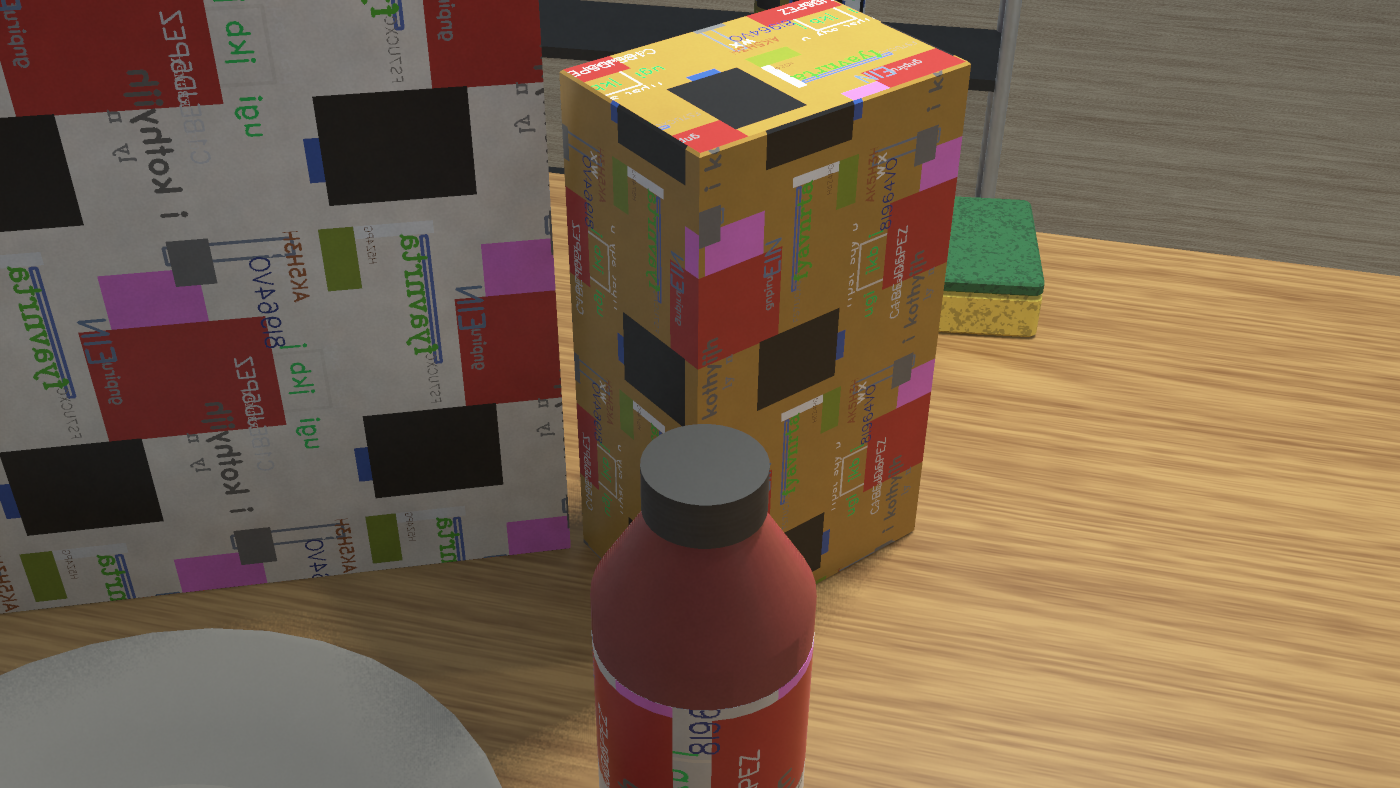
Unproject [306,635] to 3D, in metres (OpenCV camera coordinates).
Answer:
(-0.126, 0.078, 0.479)

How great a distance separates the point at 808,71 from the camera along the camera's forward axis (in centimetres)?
41.2

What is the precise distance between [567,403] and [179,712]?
19.8cm

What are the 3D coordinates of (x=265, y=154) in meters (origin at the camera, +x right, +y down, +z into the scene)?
(-0.119, -0.066, 0.409)

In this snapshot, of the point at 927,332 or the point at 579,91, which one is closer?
the point at 579,91

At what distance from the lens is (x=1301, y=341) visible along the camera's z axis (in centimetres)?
62.0

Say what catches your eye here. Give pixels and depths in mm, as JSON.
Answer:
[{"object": "box", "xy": [764, 261], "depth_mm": 405}]

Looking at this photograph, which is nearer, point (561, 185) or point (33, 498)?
point (33, 498)

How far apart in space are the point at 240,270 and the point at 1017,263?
1.064 feet

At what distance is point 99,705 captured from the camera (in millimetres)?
434

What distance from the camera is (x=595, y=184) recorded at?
0.419 m

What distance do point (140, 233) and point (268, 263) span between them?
35mm

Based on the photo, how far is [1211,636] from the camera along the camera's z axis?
0.482 meters

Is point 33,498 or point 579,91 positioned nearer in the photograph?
point 579,91

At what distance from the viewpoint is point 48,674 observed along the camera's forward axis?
43.6 centimetres

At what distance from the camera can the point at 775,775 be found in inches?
14.86

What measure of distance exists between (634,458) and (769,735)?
0.393 ft

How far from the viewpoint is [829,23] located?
1.443 ft
